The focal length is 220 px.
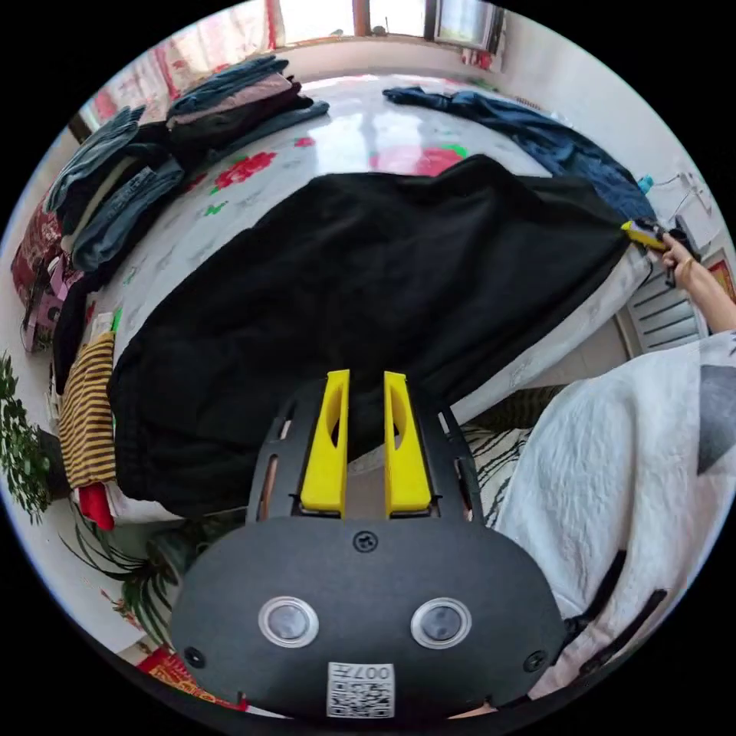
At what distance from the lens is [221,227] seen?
0.267m

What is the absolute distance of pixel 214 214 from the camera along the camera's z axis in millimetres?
278

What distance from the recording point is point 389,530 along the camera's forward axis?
49 mm

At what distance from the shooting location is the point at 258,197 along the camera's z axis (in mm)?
274

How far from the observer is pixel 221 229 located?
265 mm

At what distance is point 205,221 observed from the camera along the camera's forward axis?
0.276m

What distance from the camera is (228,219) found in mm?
269
